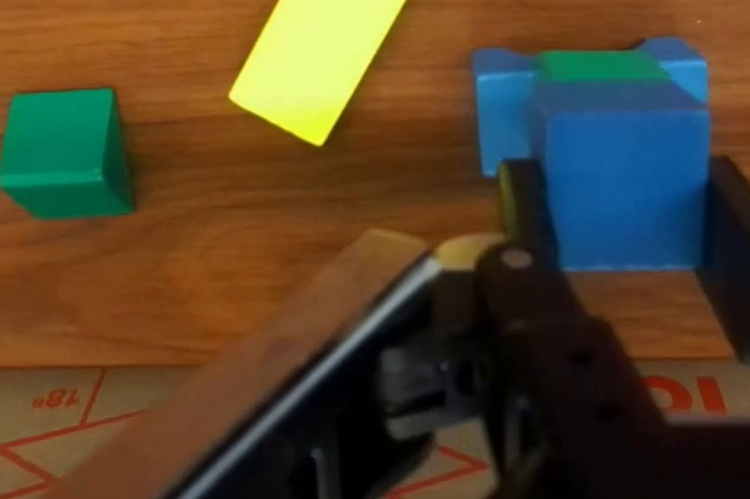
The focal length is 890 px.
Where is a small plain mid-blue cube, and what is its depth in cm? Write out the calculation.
Position in the image: (619, 129)
Edges: (544, 175), (707, 175)
Apparent size = 707 - 544 = 163 px
Real size ≈ 3.0 cm
Distance from the camera = focal length × real size / apparent size = 890 × 3.0 / 163 = 16.4 cm
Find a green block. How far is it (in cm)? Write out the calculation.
Position in the image: (61, 154)
Edges: (60, 92), (67, 218)
Apparent size = √((67 - 60)² + (218 - 92)²) = 126 px
Real size ≈ 3.6 cm
Distance from the camera = focal length × real size / apparent size = 890 × 3.6 / 126 = 25.4 cm
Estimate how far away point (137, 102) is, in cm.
25.7
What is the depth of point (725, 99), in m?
0.260
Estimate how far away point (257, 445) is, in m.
0.090
